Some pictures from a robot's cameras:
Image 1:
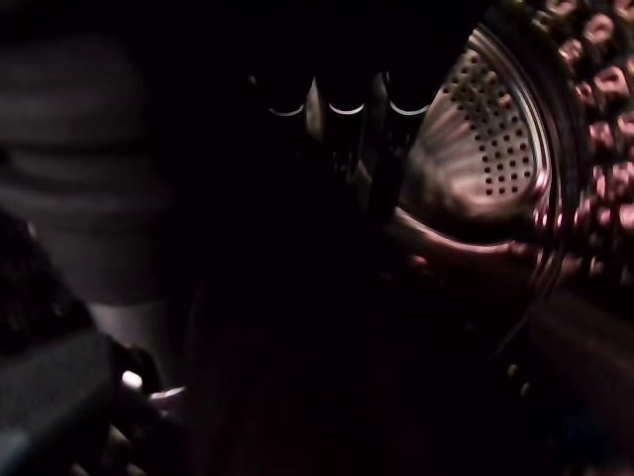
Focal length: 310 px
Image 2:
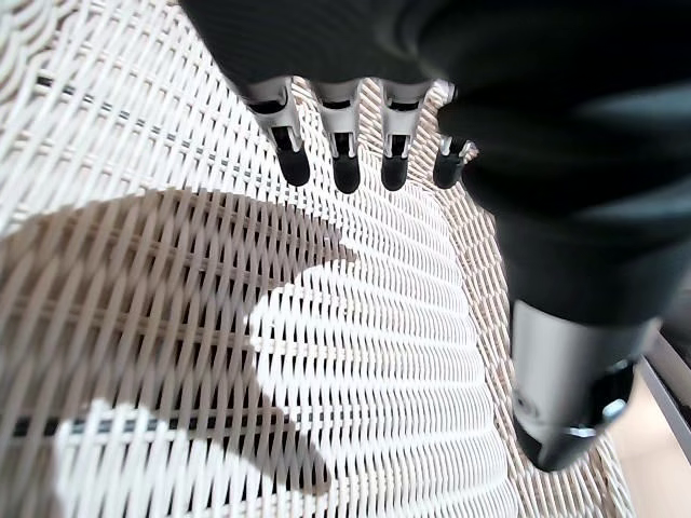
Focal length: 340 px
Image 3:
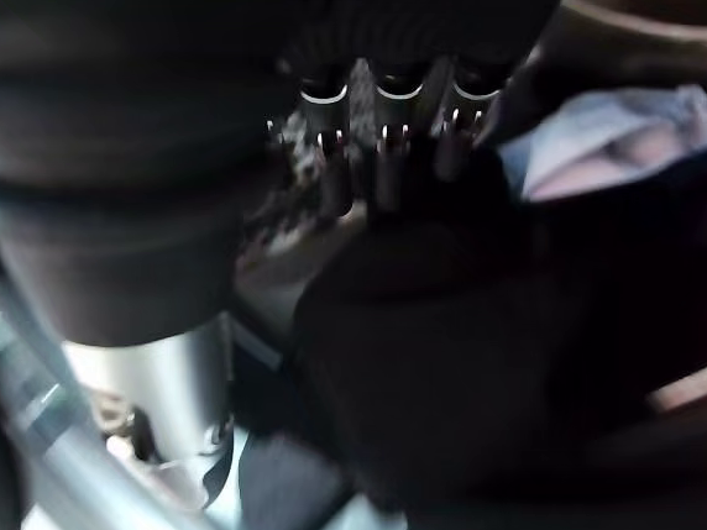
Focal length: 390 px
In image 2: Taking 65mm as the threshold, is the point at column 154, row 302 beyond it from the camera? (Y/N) Y
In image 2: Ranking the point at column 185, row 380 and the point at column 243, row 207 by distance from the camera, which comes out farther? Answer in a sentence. It would be the point at column 243, row 207.
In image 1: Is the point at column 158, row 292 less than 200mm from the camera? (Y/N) Y
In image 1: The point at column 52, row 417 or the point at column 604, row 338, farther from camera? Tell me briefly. Probably the point at column 604, row 338.
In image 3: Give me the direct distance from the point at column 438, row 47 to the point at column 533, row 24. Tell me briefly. About 16mm apart.
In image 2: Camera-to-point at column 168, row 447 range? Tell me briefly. Maybe 112mm.
